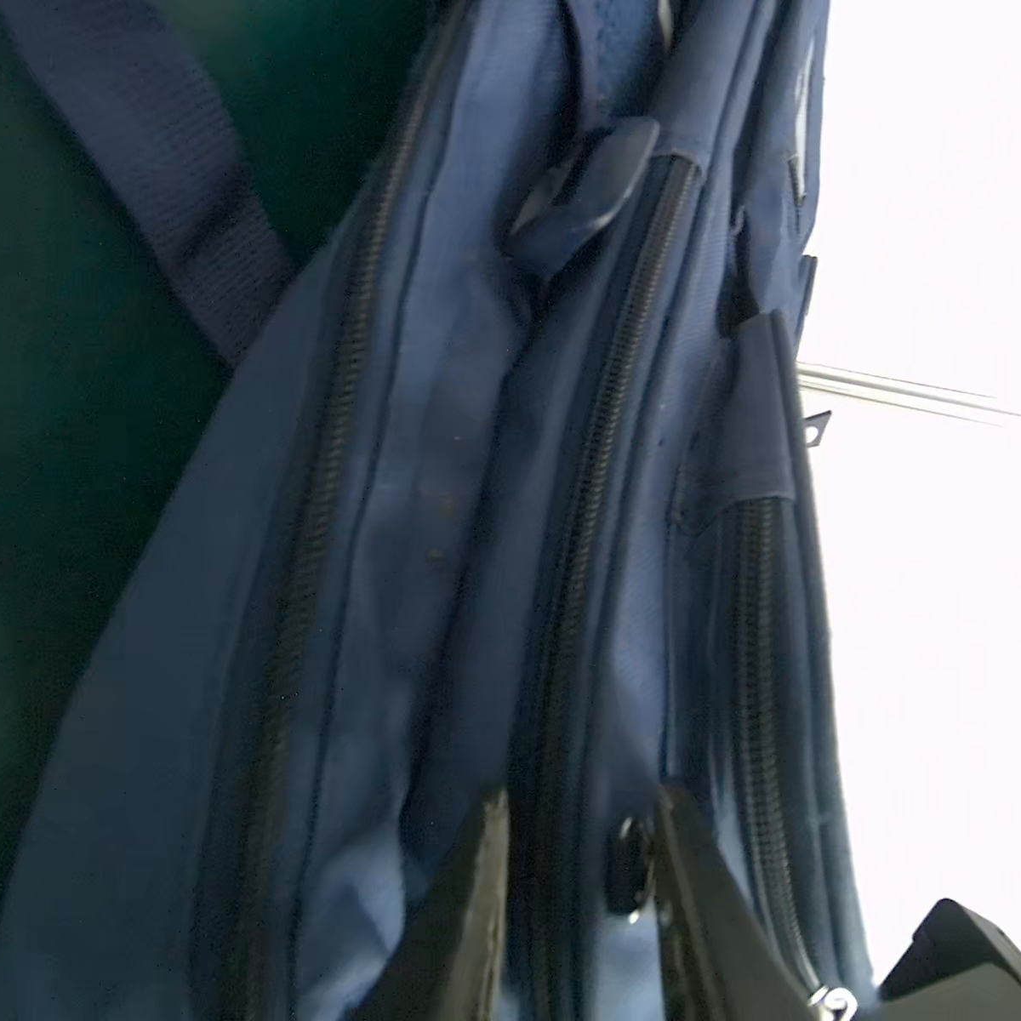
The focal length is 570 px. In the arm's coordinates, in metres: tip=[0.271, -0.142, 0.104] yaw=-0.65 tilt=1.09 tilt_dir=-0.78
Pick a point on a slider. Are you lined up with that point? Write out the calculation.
Slider: pixel (629, 869)
Spot straight below the gripper: (584, 820)
Error right in the picture ≈ -0.002 m
Error up in the picture ≈ -0.002 m
Picture right, in the arm's axes = (cos(yaw), sin(yaw)) = (cos(-0.65), sin(-0.65)) = (0.796, -0.605)
Picture up, in the arm's axes = (-sin(yaw), cos(yaw)) = (0.605, 0.796)
Move = error right × picture right + error up × picture up = -0.002 × (0.796, -0.605) + (-0.002) × (0.605, 0.796) = (-0.003, 0.000) m
Goal = tip + move = (0.271, -0.142) + (-0.003, 0.000) = (0.268, -0.142) m
Length of the move = √((-0.003)² + 0.000²) = 0.003 m
Lined up (within 0.02 m)? 0.003 < 0.02, so yes
